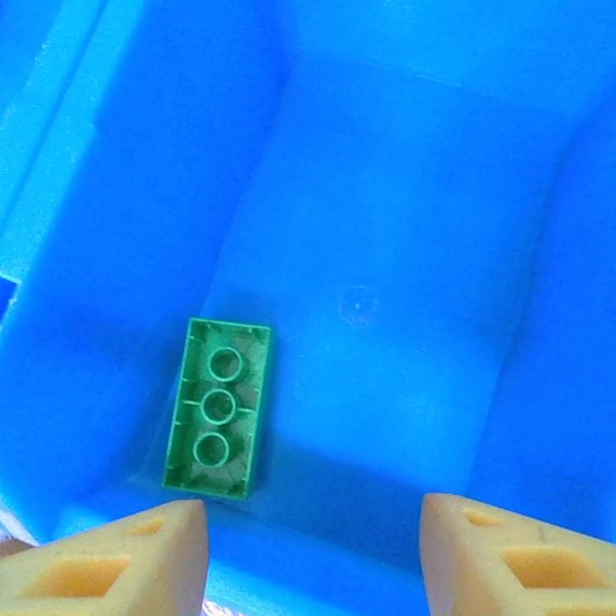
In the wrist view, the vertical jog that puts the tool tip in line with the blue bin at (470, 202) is 2.3 cm up.
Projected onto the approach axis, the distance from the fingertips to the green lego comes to 10.5 cm.
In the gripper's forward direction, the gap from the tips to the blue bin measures 15.5 cm.
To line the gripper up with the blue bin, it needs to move 6.9 cm right.
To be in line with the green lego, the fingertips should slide 3.3 cm left.
